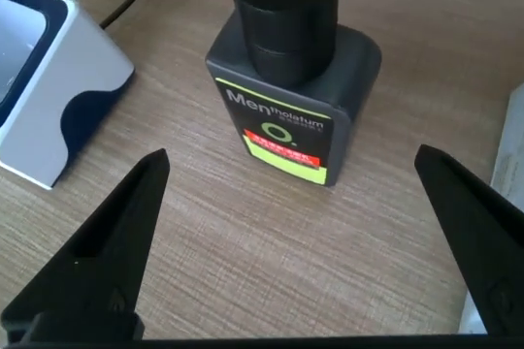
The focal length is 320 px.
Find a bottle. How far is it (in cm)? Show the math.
Location: (292, 79)
Edge pixels: (211, 47), (361, 105)
Size in the image = √((361 − 211)² + (105 − 47)²) = 161 px
Physical size ≈ 6.0 cm
Distance from the camera = focal length × physical size / size in the image = 320 × 6.0 / 161 = 11.9 cm
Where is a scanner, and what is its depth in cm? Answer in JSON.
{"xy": [16, 75], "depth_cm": 18.1}
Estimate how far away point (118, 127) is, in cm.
23.1
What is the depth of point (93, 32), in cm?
19.5
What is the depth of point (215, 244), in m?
0.20
